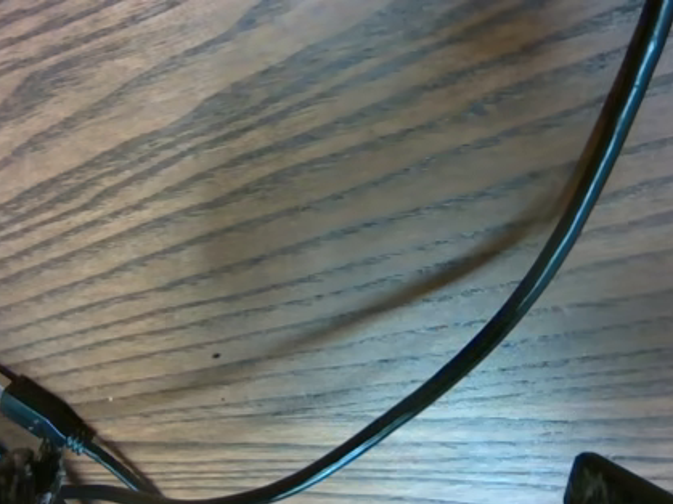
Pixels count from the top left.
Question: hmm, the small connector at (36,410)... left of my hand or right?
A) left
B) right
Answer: A) left

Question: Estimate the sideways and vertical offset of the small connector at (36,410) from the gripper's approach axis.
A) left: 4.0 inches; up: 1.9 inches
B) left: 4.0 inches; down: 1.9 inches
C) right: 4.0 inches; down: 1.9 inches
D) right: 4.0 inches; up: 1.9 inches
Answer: B) left: 4.0 inches; down: 1.9 inches

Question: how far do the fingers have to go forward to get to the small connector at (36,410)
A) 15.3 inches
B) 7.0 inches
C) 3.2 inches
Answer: C) 3.2 inches

